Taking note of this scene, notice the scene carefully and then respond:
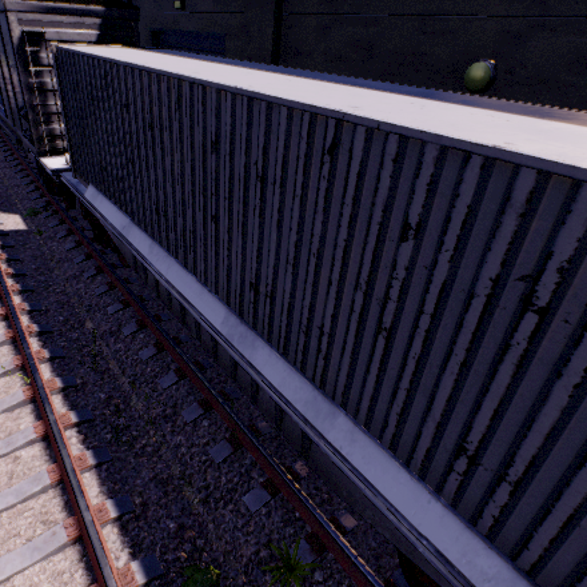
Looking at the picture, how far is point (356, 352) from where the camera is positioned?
11.7ft

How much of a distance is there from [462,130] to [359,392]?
214 centimetres

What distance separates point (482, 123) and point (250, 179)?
6.63 ft

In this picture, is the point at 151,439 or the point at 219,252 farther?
the point at 151,439

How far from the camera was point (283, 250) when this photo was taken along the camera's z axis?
4001mm

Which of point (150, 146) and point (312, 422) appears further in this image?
point (150, 146)

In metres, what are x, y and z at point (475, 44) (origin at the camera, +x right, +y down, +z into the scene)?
(2.75, -3.80, 6.83)

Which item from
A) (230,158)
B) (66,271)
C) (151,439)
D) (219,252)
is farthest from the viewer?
(66,271)

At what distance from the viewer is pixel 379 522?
3765 mm

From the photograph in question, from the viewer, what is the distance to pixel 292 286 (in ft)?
13.1

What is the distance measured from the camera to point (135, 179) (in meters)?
6.50

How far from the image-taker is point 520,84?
651 centimetres

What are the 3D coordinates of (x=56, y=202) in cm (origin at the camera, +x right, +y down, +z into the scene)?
(-663, -254, 1139)

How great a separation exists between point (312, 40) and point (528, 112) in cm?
693

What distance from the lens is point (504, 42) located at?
21.4 ft

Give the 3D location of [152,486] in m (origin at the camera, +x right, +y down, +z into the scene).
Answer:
(-1.68, 2.29, 4.92)

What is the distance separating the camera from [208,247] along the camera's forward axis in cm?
518

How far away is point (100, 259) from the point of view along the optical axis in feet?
29.7

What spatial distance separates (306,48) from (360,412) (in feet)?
28.2

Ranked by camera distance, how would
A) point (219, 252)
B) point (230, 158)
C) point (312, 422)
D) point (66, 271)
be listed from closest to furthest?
1. point (312, 422)
2. point (230, 158)
3. point (219, 252)
4. point (66, 271)

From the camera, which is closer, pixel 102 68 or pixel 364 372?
pixel 364 372

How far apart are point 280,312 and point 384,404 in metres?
1.38

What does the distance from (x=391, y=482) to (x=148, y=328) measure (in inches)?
206
